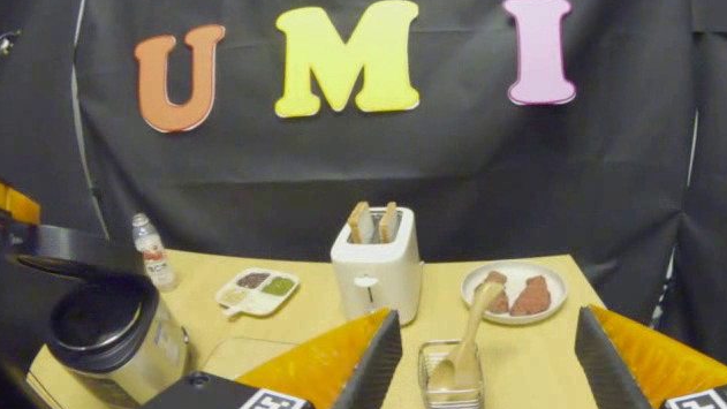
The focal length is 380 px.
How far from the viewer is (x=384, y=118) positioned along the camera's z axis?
88.1cm

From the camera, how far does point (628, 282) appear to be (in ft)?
2.946

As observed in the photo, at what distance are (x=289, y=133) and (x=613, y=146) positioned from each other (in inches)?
33.14

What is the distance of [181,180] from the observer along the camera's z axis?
98.4cm

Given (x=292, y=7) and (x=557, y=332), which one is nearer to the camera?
(x=557, y=332)

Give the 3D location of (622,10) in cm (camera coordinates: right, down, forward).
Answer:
(63.0, -57.3, 65.7)

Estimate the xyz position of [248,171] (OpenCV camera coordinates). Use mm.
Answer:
(-317, -92, 970)

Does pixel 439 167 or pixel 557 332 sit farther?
pixel 439 167

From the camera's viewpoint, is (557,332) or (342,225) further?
(342,225)

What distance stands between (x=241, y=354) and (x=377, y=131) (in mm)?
639

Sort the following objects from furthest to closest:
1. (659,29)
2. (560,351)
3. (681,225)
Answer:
(681,225)
(659,29)
(560,351)

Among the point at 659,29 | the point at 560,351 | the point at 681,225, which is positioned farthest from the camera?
the point at 681,225

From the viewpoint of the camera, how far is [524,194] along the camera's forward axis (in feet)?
2.865

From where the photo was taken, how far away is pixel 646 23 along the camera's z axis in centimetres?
64.1

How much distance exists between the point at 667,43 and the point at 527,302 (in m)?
0.840

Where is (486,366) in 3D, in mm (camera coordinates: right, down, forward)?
(166, 285, 494)

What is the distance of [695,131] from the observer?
68.7 centimetres

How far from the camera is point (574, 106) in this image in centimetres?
77.4

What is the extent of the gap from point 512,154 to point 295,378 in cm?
86.1

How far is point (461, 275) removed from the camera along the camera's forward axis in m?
0.763

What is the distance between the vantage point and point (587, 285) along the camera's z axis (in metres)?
0.634

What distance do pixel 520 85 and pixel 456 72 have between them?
0.522 feet

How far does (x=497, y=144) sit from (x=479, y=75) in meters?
0.197
